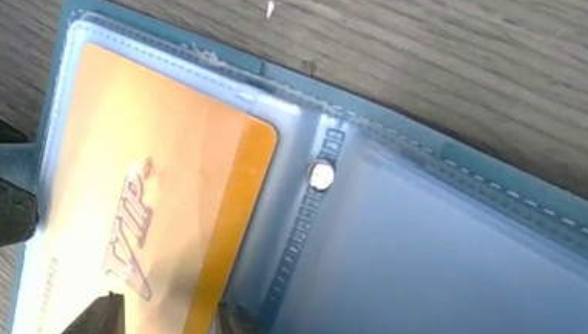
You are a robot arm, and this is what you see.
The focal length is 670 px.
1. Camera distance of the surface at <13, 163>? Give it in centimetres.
It's roughly 16.6 cm from the lens.
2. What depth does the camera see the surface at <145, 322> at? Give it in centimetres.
I'd estimate 15.4 cm.
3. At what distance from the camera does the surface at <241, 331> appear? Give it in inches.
The depth is 4.7 in.
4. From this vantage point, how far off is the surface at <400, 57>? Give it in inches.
Roughly 5.1 in from the viewpoint.
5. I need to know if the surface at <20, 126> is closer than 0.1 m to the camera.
nope
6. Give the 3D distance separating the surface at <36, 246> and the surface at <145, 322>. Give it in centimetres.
Roughly 4.0 cm in a straight line.
